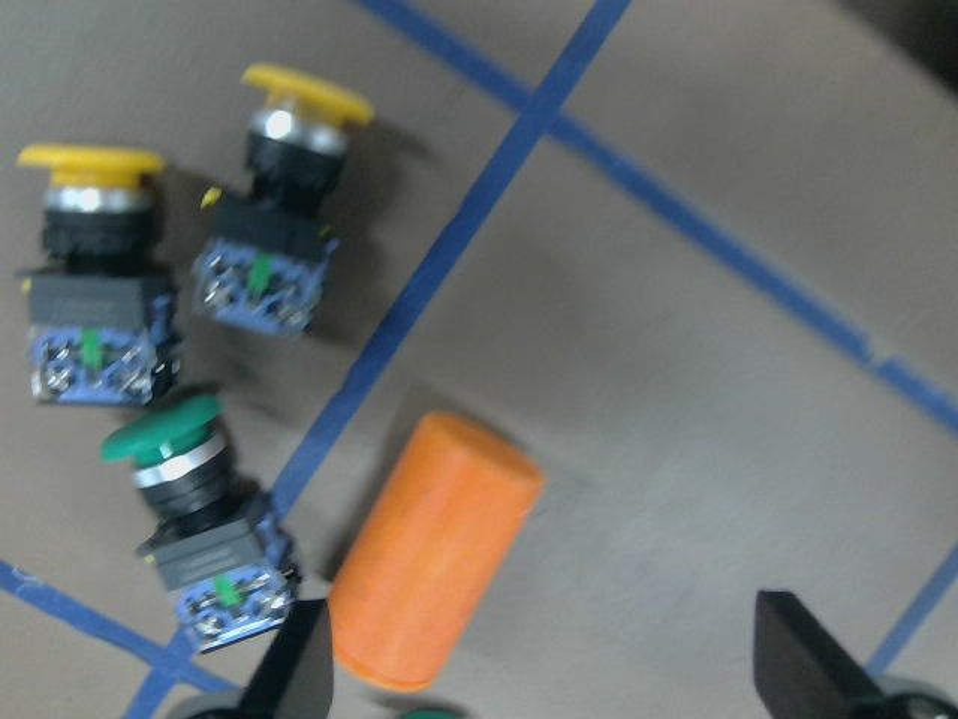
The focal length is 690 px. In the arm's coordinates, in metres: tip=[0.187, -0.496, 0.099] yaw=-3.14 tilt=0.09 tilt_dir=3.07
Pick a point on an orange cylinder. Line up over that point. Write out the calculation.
Orange cylinder: pixel (460, 493)
Going straight down, the gripper lands at: (507, 523)
Gap right in the image ≈ -0.015 m
Gap up in the image ≈ 0.011 m
Image right, in the arm's axes = (cos(yaw), sin(yaw)) = (cos(-3.14), sin(-3.14)) = (-1.000, -0.002)
Image up, in the arm's axes = (-sin(yaw), cos(yaw)) = (0.002, -1.000)
Move = gap right × image right + gap up × image up = -0.015 × (-1.000, -0.002) + 0.011 × (0.002, -1.000) = (0.015, -0.011) m
New position = tip + move = (0.187, -0.496) + (0.015, -0.011) = (0.202, -0.507) m
Length of the move = √(0.015² + (-0.011)²) = 0.019 m
Already lined up (within 0.02 m)? 0.019 < 0.02, so yes
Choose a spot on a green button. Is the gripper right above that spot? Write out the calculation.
Green button: pixel (160, 435)
Going straight down, the gripper lands at: (507, 523)
Gap right in the image ≈ -0.105 m
Gap up in the image ≈ 0.031 m
Image right, in the arm's axes = (cos(yaw), sin(yaw)) = (cos(-3.14), sin(-3.14)) = (-1.000, -0.002)
Image up, in the arm's axes = (-sin(yaw), cos(yaw)) = (0.002, -1.000)
Move = gap right × image right + gap up × image up = -0.105 × (-1.000, -0.002) + 0.031 × (0.002, -1.000) = (0.105, -0.031) m
New position = tip + move = (0.187, -0.496) + (0.105, -0.031) = (0.292, -0.527) m
Length of the move = √(0.105² + (-0.031)²) = 0.109 m
Lined up (within 0.02 m)? 0.109 ≥ 0.02, so no
